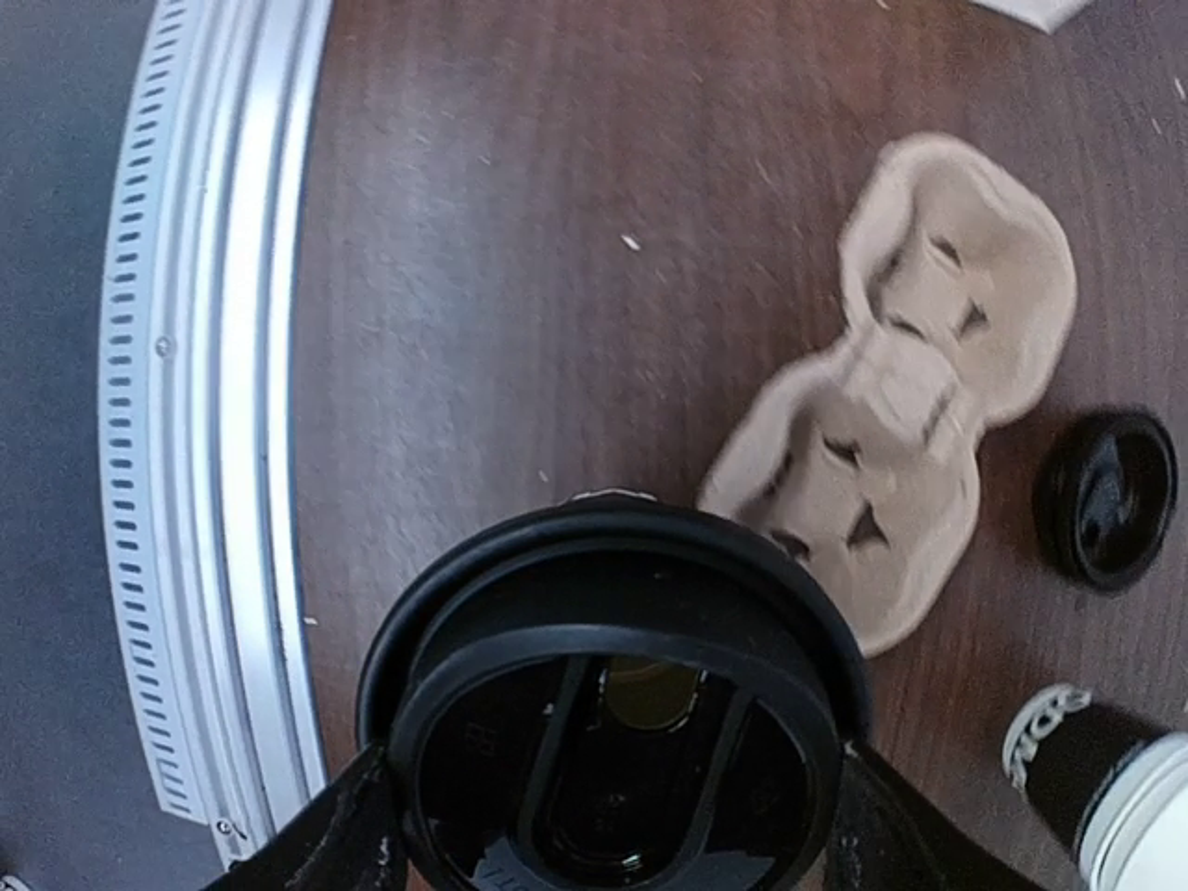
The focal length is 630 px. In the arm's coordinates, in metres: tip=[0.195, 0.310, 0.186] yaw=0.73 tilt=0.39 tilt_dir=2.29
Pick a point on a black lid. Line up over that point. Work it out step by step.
Black lid: at (1107, 483)
Spot straight below the gripper: (613, 778)
Offset right in the picture: about 0.246 m
Offset up in the picture: about 0.025 m
Picture right, in the arm's axes = (cos(yaw), sin(yaw)) = (cos(0.73), sin(0.73)) = (0.745, 0.667)
Picture up, in the arm's axes = (-sin(yaw), cos(yaw)) = (-0.667, 0.745)
Move = offset right * picture right + offset up * picture up = 0.246 * (0.745, 0.667) + 0.025 * (-0.667, 0.745) = (0.167, 0.183) m
Target = tip + move = (0.195, 0.310) + (0.167, 0.183) = (0.362, 0.493) m
Distance to move = sqrt(0.167^2 + 0.183^2) = 0.248 m
Lined up before moving (within 0.02 m)? 0.248 >= 0.02, so no
